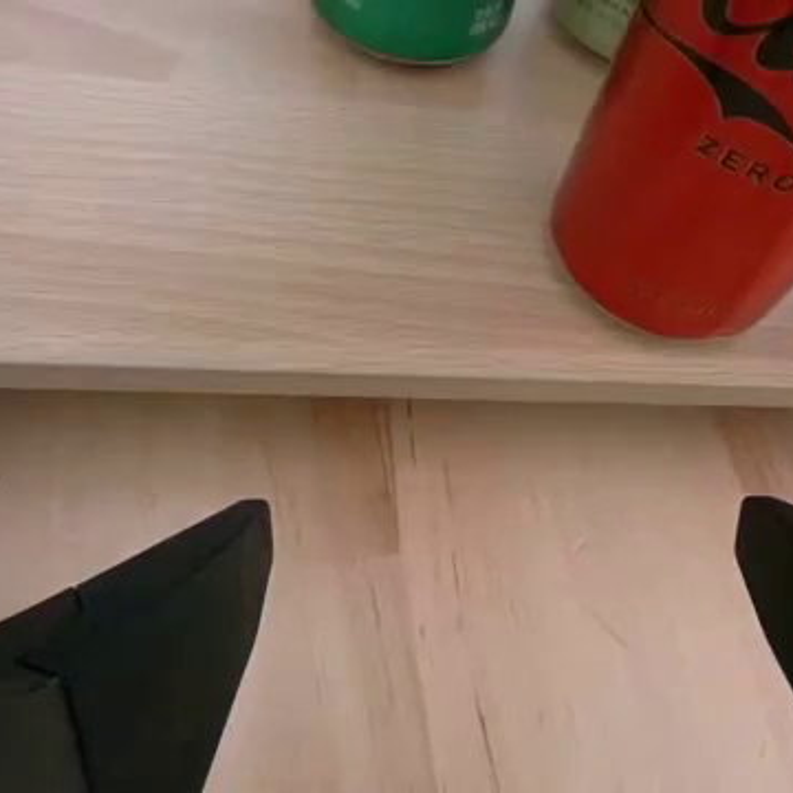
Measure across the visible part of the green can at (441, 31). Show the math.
Real size ≈ 4.9 cm
Edges: (340, 31), (503, 31)
Size in pixels = 503 - 340 = 163 px
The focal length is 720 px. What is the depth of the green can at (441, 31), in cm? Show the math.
Distance = focal length * real size / size in pixels = 720 * 4.9 / 163 = 21.6 cm
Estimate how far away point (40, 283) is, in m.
0.16
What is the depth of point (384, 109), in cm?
21.1
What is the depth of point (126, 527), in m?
0.18
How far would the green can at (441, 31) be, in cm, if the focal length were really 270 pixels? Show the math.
Distance = focal length * real size / size in pixels = 270 * 4.9 / 163 = 8.1 cm
